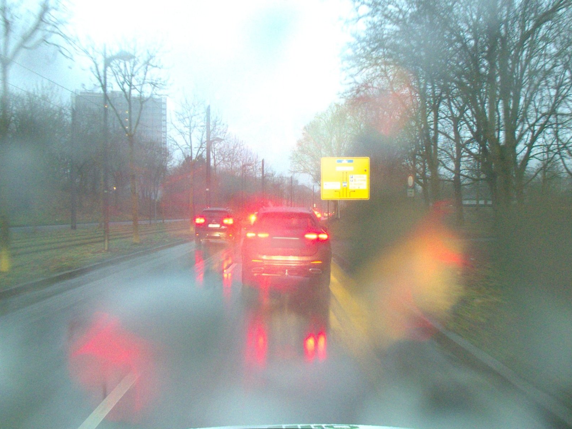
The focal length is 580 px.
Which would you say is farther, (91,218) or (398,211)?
(91,218)

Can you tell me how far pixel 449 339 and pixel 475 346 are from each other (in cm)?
62

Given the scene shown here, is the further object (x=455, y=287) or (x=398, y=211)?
(x=398, y=211)

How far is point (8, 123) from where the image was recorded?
12072 mm

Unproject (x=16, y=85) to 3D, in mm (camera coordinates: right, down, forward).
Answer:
(-5750, -2613, 12257)

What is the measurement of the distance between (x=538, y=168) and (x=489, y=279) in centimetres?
3233

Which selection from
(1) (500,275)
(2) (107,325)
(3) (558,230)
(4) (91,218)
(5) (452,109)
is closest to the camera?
(2) (107,325)

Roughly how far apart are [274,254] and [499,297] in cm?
410

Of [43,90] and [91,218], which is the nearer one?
[43,90]

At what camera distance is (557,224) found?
125 feet

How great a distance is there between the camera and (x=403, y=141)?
41.4 metres

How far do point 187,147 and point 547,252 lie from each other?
74.0 feet

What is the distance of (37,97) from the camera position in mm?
35483

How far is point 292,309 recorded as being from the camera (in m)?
10.9

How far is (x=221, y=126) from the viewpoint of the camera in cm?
3550

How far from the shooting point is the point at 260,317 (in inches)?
430

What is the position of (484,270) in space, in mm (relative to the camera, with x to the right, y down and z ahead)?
(4448, 1201, 12977)

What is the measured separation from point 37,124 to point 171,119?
857cm

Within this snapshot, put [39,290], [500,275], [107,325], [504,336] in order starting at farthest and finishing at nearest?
[500,275]
[39,290]
[107,325]
[504,336]

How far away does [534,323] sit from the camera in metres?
7.26

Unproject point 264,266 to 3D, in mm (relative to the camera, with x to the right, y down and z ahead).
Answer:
(-402, 936, 10981)

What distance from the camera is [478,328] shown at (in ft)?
23.1

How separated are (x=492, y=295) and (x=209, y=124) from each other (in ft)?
91.2
